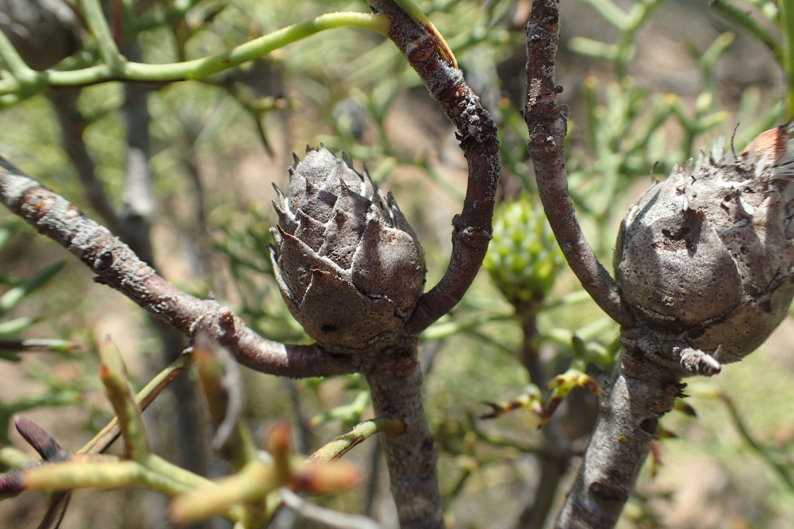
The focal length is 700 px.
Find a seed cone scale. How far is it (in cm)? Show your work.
Position in the image: (344, 254)
Opposite edges: (309, 148), (374, 345)
Apparent size = √((374 - 309)² + (345 - 148)²) = 207 px
Real size ≈ 2.2 cm
Distance from the camera = focal length · real size / apparent size = 700 · 2.2 / 207 = 7.4 cm
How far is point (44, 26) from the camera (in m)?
0.114
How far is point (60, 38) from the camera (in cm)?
11.7
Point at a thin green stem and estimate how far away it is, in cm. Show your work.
Position in the image: (222, 57)
Opposite edges: (51, 83), (387, 19)
Apparent size = √((387 - 51)² + (83 - 19)²) = 342 px
Real size ≈ 3.7 cm
Distance from the camera = focal length · real size / apparent size = 700 · 3.7 / 342 = 7.6 cm
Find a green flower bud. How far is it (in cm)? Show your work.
Position in the image: (523, 254)
Opposite edges: (519, 197), (527, 309)
Apparent size = √((527 - 519)² + (309 - 197)²) = 112 px
Real size ≈ 1.9 cm
Distance from the camera = focal length · real size / apparent size = 700 · 1.9 / 112 = 11.9 cm
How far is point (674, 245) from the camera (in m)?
0.071
